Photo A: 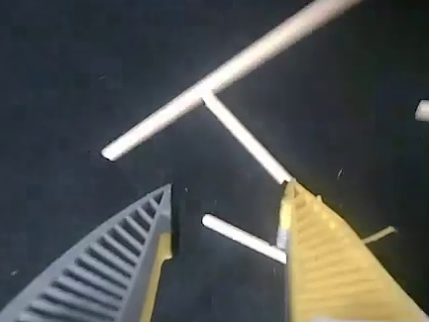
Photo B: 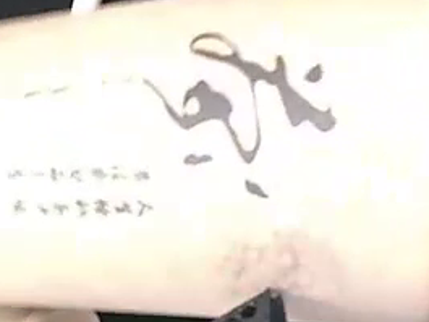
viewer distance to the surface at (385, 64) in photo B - 120 mm
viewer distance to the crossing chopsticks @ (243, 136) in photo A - 215 mm
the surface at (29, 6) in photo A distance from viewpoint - 206 mm
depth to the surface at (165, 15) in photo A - 202 mm
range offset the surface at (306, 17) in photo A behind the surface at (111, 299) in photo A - 108 mm
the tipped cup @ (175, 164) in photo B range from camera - 135 mm
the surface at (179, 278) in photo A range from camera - 238 mm
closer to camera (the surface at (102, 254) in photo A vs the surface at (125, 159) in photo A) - the surface at (102, 254) in photo A
